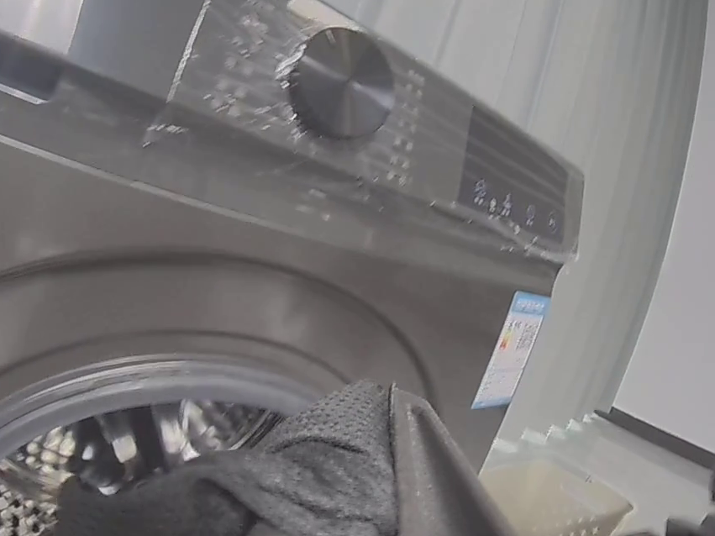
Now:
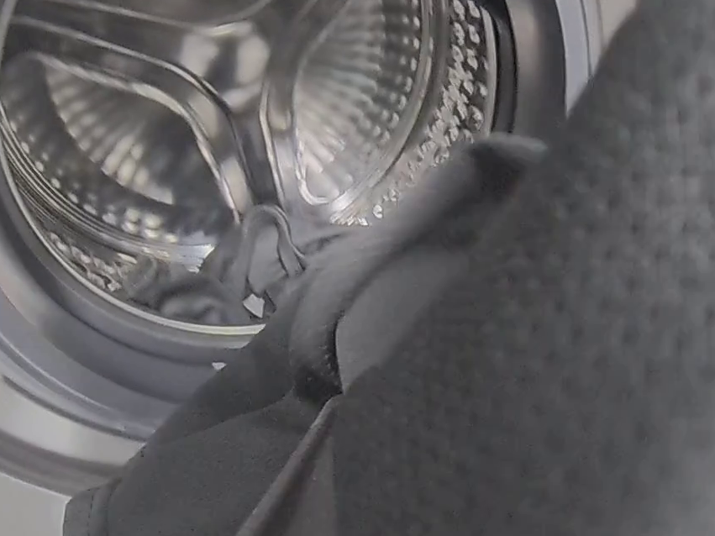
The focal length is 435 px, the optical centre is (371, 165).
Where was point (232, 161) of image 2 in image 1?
[124, 431]
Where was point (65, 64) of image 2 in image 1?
out of view
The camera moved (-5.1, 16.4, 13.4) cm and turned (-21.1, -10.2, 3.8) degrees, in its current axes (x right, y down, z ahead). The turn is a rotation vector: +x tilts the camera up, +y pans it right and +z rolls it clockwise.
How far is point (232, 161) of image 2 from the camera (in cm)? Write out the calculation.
Same point in image 1: (124, 431)
Lens distortion: too large to triangulate
Depth by eye ~ 46.3 cm
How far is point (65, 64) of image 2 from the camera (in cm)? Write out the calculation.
Same point in image 1: out of view, so can't triangulate
Depth by eye ~ 36.3 cm
